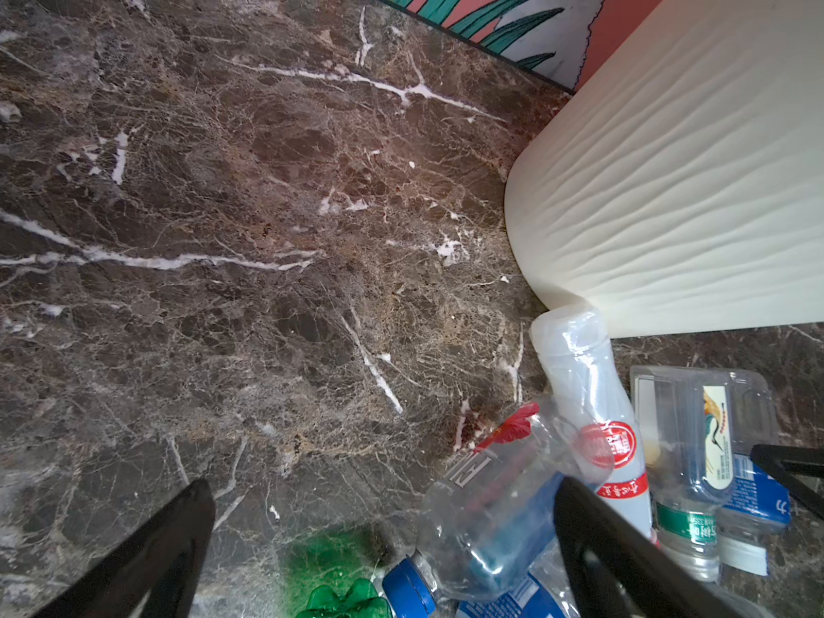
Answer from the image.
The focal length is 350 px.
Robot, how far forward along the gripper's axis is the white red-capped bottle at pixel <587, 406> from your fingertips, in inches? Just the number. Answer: 5.8
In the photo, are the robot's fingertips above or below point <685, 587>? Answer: above
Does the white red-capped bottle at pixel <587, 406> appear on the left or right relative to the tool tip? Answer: right
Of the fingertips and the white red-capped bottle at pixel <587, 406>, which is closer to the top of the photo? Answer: the white red-capped bottle at pixel <587, 406>
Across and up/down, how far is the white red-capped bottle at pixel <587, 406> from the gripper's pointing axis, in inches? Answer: 6.4 right and 4.2 down
